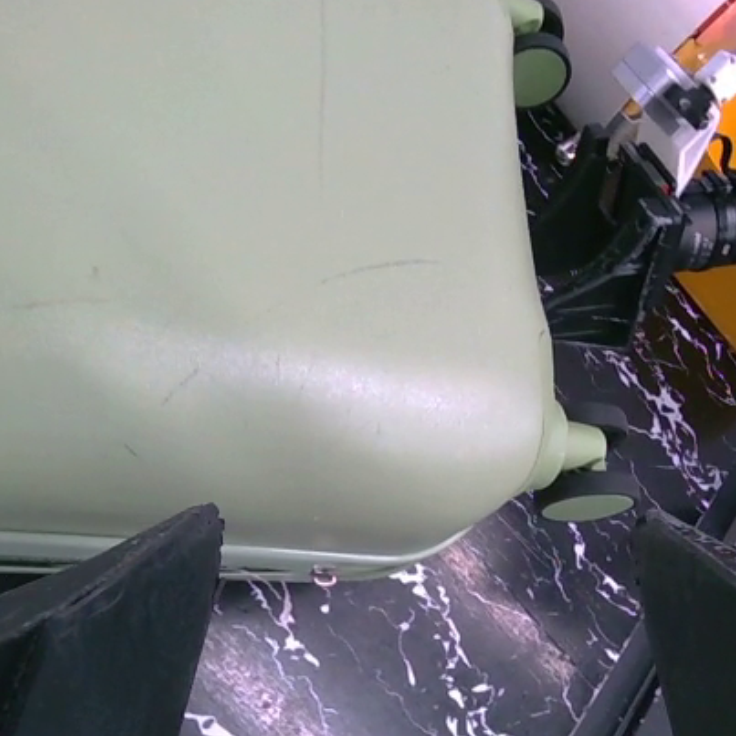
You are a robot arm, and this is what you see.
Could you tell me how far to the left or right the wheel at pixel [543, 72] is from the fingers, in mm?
72 mm right.
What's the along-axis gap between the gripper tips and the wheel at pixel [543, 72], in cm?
40.5 cm.
